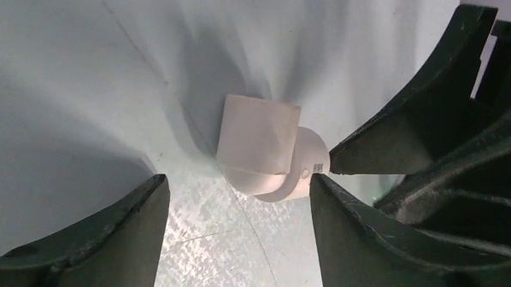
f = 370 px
the stubby white elbow fitting located at (272, 152) offset left or right of the jaws ... 1.4 cm right
forward reach from the fingertips to the stubby white elbow fitting located at (272, 152) ... 1.1 cm
